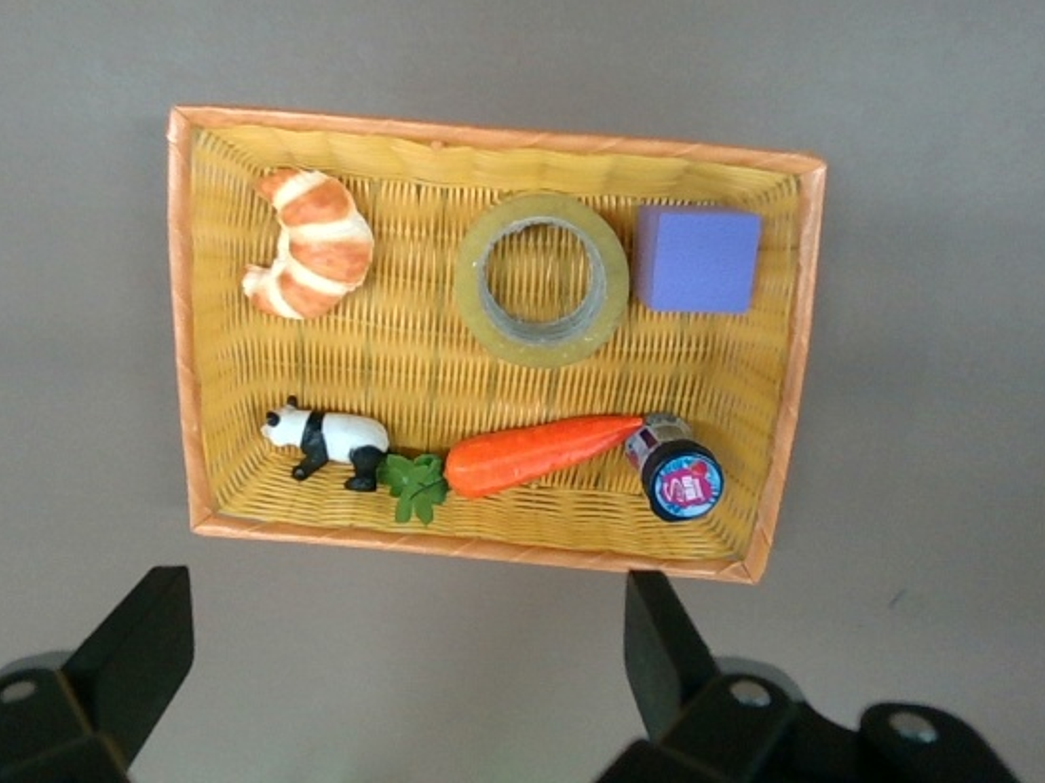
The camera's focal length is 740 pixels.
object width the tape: 11.0 cm
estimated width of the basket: 27.8 cm
